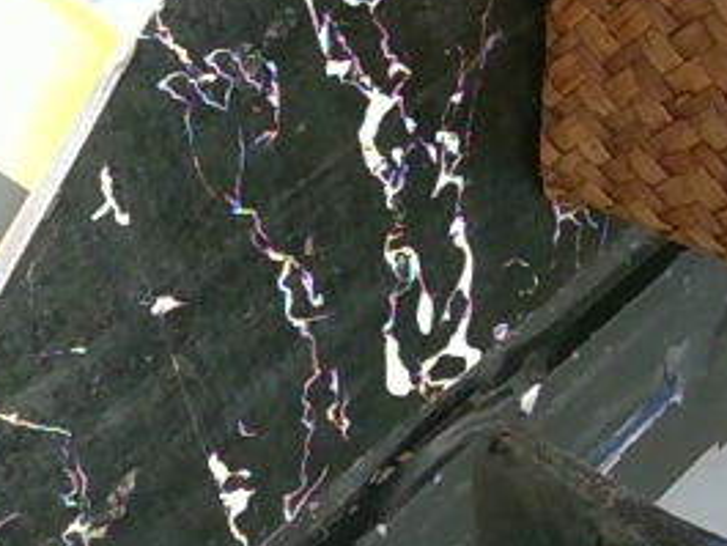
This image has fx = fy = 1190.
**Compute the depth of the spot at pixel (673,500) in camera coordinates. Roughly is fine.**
54 centimeters.

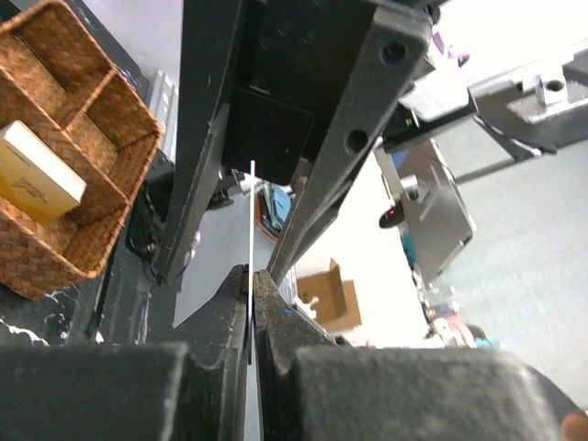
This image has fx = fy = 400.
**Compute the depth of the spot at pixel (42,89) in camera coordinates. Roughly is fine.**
44 centimeters.

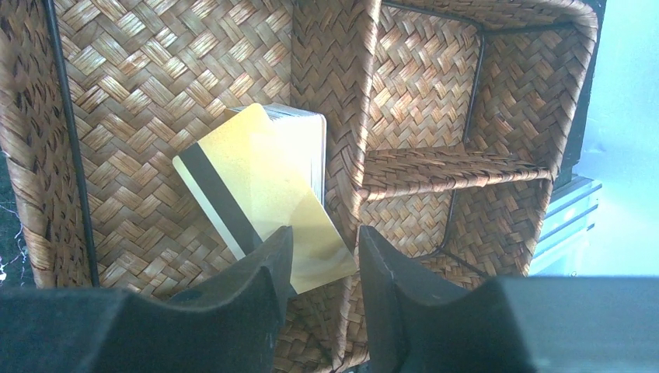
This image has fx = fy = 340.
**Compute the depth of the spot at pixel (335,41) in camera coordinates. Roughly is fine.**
15 centimeters.

